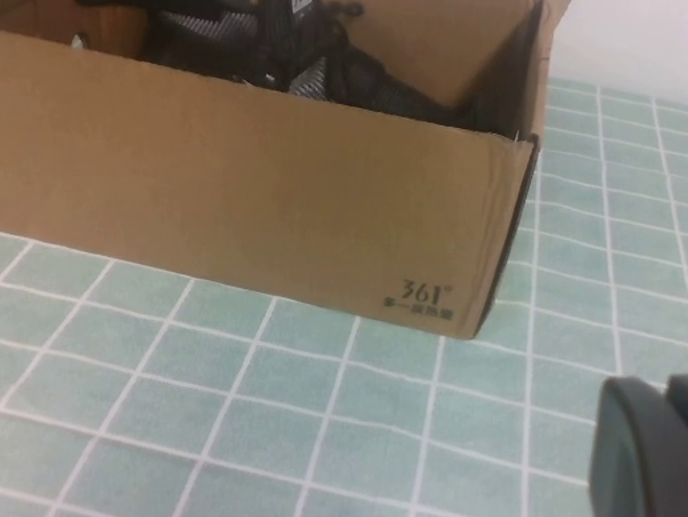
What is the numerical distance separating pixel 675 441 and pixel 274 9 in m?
0.441

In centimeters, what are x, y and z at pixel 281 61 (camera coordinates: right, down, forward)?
(-3.8, -11.9, 49.9)

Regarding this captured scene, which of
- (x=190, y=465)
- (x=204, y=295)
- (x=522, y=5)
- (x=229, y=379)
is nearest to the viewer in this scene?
(x=190, y=465)

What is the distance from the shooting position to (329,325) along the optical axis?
0.432 metres

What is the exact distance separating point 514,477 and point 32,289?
0.866 feet

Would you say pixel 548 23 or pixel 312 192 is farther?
pixel 548 23

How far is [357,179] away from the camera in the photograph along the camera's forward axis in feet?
1.257

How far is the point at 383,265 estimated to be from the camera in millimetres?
413

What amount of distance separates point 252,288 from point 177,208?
0.198 feet

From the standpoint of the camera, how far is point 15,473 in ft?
1.109

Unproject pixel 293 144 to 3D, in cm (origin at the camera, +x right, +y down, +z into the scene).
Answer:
(-2.4, -5.3, 37.9)

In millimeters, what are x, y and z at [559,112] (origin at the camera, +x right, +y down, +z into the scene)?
(180, -121, 679)

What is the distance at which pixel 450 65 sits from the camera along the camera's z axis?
1.824ft

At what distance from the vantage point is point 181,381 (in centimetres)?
38.8

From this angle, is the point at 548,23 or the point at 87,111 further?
the point at 548,23

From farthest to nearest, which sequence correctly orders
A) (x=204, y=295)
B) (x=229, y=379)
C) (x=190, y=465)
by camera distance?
(x=204, y=295), (x=229, y=379), (x=190, y=465)

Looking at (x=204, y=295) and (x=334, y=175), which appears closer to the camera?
(x=334, y=175)

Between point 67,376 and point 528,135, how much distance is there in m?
0.241

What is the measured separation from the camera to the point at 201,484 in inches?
13.50

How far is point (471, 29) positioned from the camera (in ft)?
1.765

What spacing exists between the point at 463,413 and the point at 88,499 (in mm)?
175

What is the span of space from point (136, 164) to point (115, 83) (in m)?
0.044

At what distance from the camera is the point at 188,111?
1.252ft
